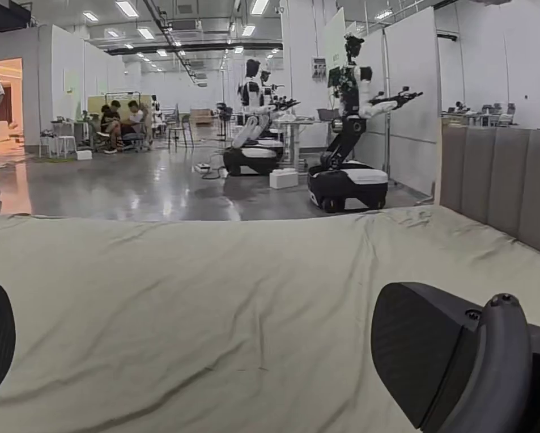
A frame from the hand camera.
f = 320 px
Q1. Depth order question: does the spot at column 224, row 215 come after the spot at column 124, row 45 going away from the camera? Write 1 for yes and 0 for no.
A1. 0

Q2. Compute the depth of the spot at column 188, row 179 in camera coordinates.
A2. ~424 cm

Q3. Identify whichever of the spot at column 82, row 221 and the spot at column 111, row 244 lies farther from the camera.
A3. the spot at column 82, row 221

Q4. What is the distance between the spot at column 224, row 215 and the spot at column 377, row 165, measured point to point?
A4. ~221 cm

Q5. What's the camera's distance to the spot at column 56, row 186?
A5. ~346 cm

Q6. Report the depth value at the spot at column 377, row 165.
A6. ~400 cm

